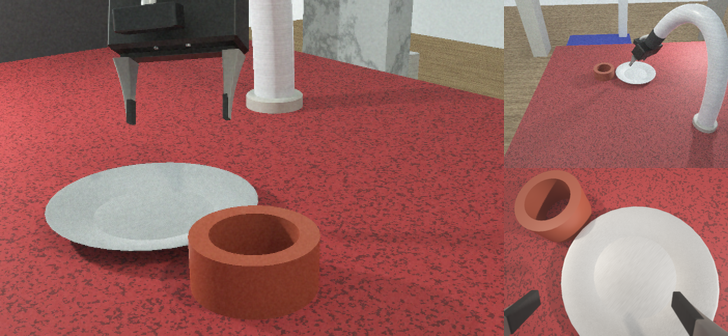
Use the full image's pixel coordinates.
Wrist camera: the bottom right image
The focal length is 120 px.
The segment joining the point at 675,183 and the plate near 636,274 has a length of 180 millimetres.
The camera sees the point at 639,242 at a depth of 190 millimetres.
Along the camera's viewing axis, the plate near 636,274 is 178 millimetres out.
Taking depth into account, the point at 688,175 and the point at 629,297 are 240 millimetres apart.
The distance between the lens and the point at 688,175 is 215 millimetres.
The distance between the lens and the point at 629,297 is 171 millimetres.
